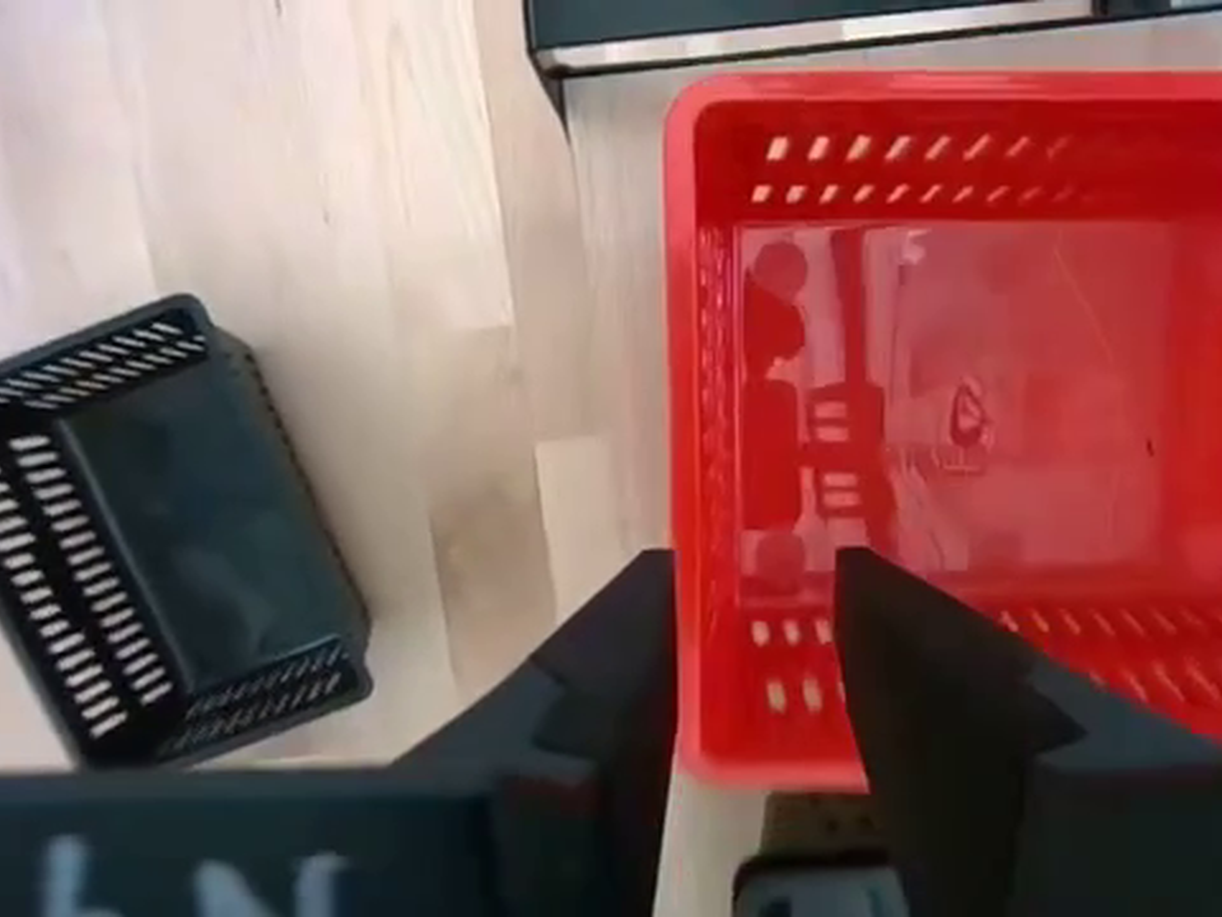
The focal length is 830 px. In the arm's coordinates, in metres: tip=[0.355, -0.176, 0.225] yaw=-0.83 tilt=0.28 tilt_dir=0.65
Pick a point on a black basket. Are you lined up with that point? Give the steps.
Black basket: pixel (103, 449)
Spot straight below the gripper: (695, 468)
Gap right in the picture ≈ -0.239 m
Gap up in the picture ≈ 0.006 m
Picture right, in the arm's axes = (cos(yaw), sin(yaw)) = (cos(-0.83), sin(-0.83)) = (0.675, -0.738)
Picture up, in the arm's axes = (-sin(yaw), cos(yaw)) = (0.738, 0.675)
Move = gap right * picture right + gap up * picture up = -0.239 * (0.675, -0.738) + 0.006 * (0.738, 0.675) = (-0.157, 0.180) m
Target = tip + move = (0.355, -0.176) + (-0.157, 0.180) = (0.198, 0.004) m
Length of the move = sqrt((-0.157)^2 + 0.180^2) = 0.239 m
Lined up (within 0.02 m)? 0.239 >= 0.02, so no
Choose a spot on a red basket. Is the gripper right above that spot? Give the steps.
Red basket: pixel (1085, 342)
Spot straight below the gripper: (695, 468)
Gap right in the picture ≈ 0.131 m
Gap up in the picture ≈ 0.045 m
Picture right, in the arm's axes = (cos(yaw), sin(yaw)) = (cos(-0.83), sin(-0.83)) = (0.675, -0.738)
Picture up, in the arm's axes = (-sin(yaw), cos(yaw)) = (0.738, 0.675)
Move = gap right * picture right + gap up * picture up = 0.131 * (0.675, -0.738) + 0.045 * (0.738, 0.675) = (0.122, -0.066) m
Target = tip + move = (0.355, -0.176) + (0.122, -0.066) = (0.477, -0.242) m
Length of the move = sqrt(0.122^2 + (-0.066)^2) = 0.139 m
Lined up (within 0.02 m)? 0.139 >= 0.02, so no
